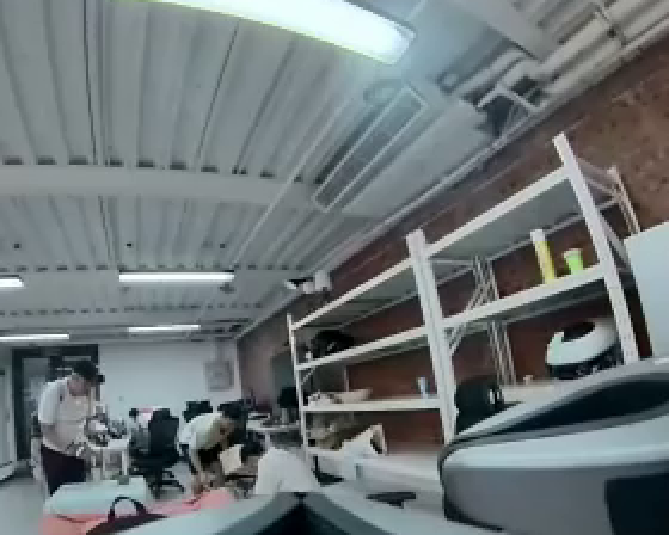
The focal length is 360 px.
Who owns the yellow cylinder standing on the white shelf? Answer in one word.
Unknown
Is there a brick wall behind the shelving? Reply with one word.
Yes
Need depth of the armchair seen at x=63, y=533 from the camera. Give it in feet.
2.3 feet
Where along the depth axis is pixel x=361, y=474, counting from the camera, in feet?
11.7 feet
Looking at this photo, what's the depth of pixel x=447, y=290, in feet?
9.0 feet
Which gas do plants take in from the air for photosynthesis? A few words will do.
Carbon dioxide
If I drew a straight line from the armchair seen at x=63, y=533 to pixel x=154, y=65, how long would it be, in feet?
7.0 feet
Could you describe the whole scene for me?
This is an indoor workspace with a white ribbed ceiling, long bright lights and a brick wall on the right. White metal shelves holding various items run along that wall. In the background, a person stands on the left while another bends forward near some office chairs.
